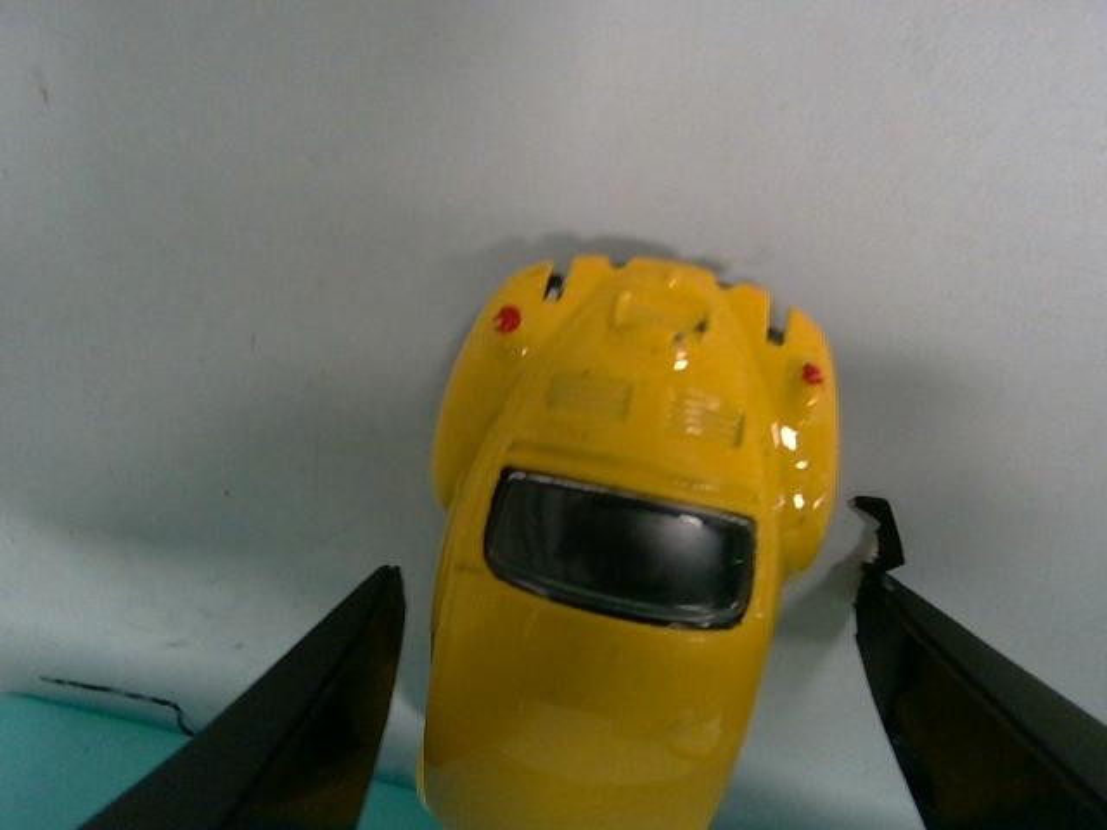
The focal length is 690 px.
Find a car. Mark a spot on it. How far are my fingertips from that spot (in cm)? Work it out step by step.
Where the fingertips would meet: at (613, 570), depth ≈ 10.2 cm
Car: at (630, 400), depth ≈ 7.2 cm
Forward = object depth - fingertip depth = 7.2 - 10.2 = -3.0 cm
Right of the fingertips ≈ -0.1 cm
Down from the fingertips ≈ -2.4 cm
Total distance = √(forward² + right² + down²) = √((-3.0)² + (-0.1)² + (-2.4)²) = 3.8 cm
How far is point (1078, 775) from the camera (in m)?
0.06
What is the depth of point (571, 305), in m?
0.08
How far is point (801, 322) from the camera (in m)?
0.08
